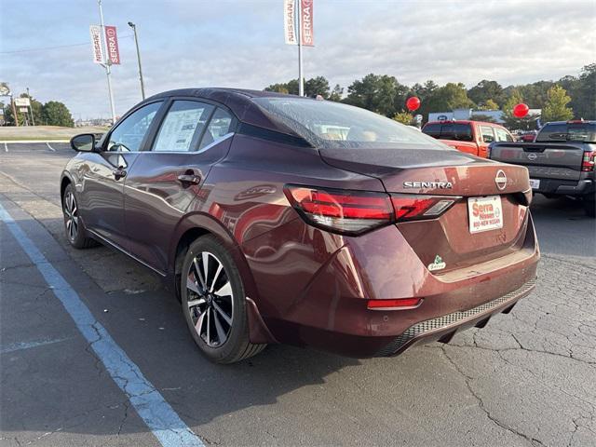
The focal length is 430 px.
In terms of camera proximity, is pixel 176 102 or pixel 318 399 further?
pixel 176 102

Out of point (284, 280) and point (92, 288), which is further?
point (92, 288)

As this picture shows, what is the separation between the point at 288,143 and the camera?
2.36 m

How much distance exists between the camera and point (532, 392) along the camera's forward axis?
249 cm

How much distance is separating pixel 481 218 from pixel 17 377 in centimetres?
282

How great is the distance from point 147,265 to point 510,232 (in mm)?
2580

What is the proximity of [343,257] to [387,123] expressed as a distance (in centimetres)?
177

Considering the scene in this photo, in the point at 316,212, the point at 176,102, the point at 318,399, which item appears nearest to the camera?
the point at 316,212

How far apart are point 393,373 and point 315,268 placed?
108 cm

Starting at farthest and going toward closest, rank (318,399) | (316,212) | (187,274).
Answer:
1. (187,274)
2. (318,399)
3. (316,212)

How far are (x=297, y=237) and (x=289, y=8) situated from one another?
19994 mm

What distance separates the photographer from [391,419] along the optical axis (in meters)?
2.23

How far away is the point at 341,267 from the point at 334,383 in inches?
37.2

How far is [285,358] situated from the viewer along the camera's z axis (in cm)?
281

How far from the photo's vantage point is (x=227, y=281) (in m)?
2.50

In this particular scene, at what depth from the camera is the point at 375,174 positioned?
2037 millimetres

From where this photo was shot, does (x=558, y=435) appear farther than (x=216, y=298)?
No

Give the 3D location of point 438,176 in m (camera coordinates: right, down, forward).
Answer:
(0.68, -0.23, 2.11)

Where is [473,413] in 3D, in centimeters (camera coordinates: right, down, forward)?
(93, 100, 229)

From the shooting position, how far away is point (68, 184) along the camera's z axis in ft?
17.0

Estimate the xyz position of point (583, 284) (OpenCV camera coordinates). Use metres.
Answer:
(2.81, 0.60, 4.27)

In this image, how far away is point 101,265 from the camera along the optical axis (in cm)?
454

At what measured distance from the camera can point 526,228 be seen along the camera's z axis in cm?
277
